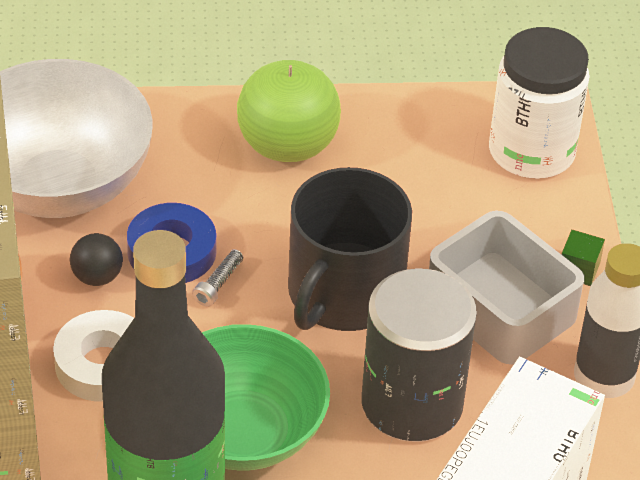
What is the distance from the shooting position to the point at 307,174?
5.515 ft

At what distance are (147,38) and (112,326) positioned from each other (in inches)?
63.17

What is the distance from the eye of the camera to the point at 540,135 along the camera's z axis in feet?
5.39

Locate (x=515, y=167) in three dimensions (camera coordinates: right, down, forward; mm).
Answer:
(155, -58, 1676)

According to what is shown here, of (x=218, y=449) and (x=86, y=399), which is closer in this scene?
(x=218, y=449)

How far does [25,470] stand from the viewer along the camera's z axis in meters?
1.32

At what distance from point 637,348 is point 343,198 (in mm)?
251

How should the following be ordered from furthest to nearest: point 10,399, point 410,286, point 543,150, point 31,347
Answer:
point 543,150, point 31,347, point 410,286, point 10,399

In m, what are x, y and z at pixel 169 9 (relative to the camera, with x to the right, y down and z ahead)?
(-0.225, -0.344, 3.147)

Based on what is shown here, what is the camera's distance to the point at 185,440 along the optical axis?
128.9 cm

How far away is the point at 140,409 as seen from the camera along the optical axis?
1270mm

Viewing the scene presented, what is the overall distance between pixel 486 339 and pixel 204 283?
21.4cm

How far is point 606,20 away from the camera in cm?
316.6

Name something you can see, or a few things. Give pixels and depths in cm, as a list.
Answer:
- mug (345, 225): 161.2 cm
- cube (584, 253): 159.7 cm

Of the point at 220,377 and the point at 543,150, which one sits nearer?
the point at 220,377

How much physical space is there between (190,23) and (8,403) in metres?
1.91

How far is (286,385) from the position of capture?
1.51 m

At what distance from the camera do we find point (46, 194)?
5.158 feet
